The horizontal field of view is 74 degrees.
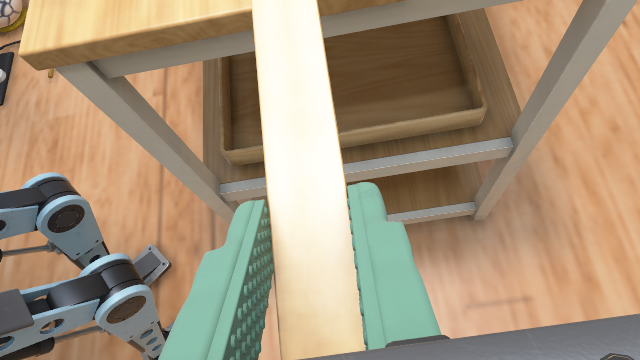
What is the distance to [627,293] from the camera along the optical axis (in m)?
1.02

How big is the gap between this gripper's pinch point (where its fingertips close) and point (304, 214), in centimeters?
0.7

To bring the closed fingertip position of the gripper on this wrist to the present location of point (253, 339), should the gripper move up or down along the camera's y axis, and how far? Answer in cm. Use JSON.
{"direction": "down", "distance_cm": 2.7}

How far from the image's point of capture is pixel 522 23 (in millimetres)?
1367

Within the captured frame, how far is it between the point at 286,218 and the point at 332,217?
0.052ft

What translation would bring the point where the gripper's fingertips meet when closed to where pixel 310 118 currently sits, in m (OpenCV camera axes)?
(0.000, -0.036, 0.007)

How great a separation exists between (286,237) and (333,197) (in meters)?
0.02

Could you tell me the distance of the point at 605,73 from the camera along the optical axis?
1.26m

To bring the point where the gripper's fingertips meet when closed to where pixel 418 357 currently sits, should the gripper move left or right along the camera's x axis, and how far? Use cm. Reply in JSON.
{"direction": "right", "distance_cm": 1.7}

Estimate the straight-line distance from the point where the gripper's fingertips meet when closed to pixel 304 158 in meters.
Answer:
0.02

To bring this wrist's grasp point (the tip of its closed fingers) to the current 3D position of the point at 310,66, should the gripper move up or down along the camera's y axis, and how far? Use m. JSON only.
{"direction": "up", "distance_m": 0.057}

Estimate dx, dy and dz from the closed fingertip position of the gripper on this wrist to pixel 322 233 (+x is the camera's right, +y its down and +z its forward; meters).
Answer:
(0.004, 0.005, -0.010)

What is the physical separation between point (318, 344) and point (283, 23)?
0.12 meters

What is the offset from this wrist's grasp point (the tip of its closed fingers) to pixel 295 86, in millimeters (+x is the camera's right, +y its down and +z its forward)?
(-6, -49, 13)

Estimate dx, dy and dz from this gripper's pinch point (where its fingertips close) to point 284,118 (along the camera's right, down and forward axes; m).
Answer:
(-0.010, -0.036, 0.008)

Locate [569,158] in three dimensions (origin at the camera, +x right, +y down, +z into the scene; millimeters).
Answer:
(683, -59, 1173)

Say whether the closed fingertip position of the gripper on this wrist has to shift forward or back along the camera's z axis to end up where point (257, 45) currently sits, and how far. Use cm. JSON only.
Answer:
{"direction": "forward", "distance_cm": 2.3}

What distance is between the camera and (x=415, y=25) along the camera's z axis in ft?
2.92

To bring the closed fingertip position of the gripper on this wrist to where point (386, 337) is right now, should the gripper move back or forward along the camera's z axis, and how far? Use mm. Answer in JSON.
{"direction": "back", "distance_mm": 71}

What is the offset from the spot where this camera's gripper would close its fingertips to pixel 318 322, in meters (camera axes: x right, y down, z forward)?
(0.003, 0.031, -0.020)
